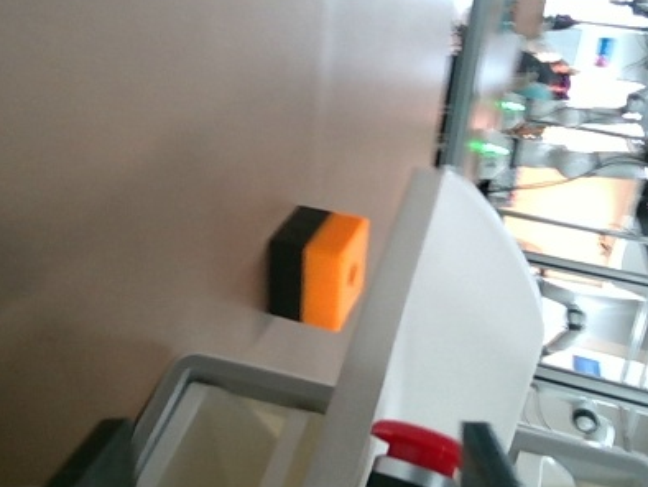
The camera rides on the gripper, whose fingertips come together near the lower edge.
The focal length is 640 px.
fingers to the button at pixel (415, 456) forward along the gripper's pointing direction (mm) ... 31
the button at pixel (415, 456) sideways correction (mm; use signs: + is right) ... +34
